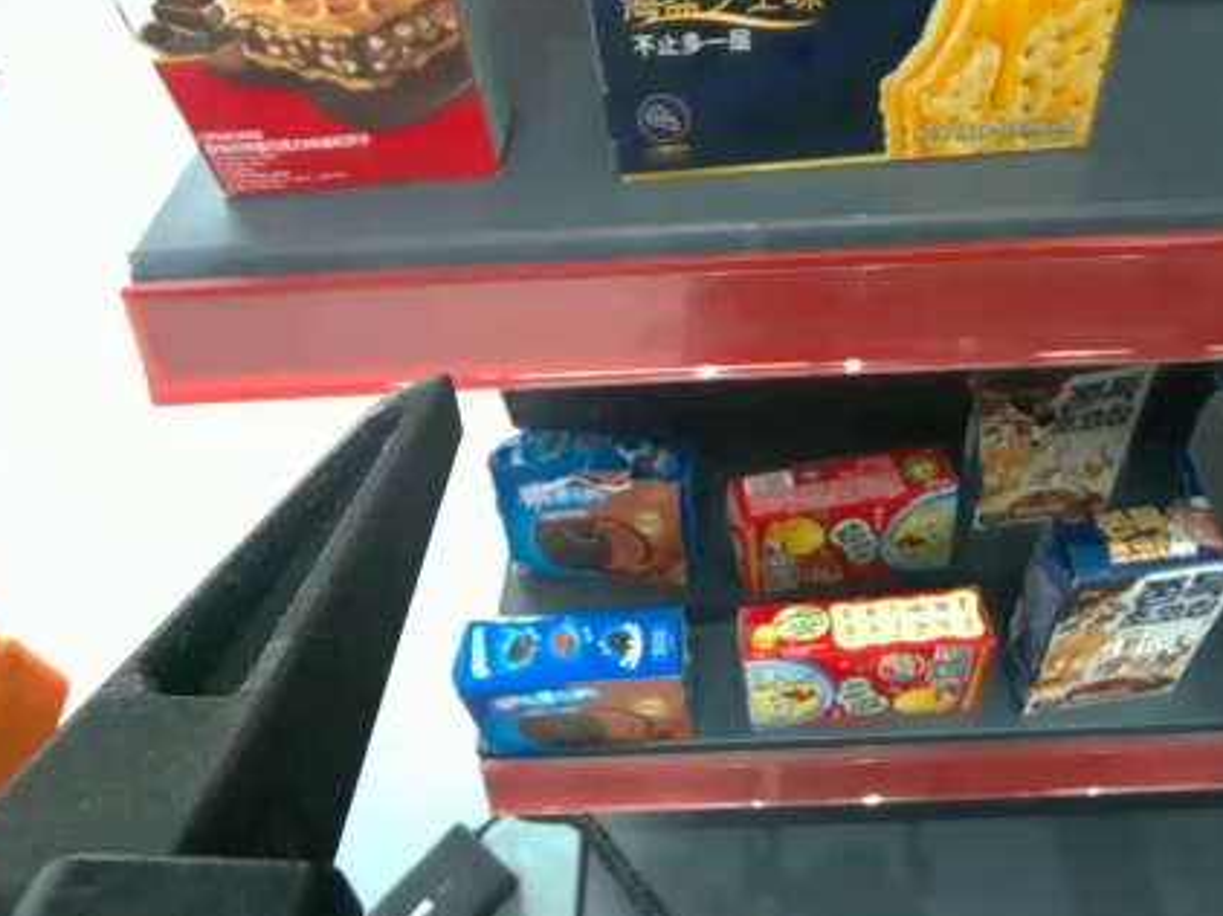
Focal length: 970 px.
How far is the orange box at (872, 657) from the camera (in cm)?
57.3
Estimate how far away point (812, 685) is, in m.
0.59
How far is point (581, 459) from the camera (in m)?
0.62
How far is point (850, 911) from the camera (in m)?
0.90
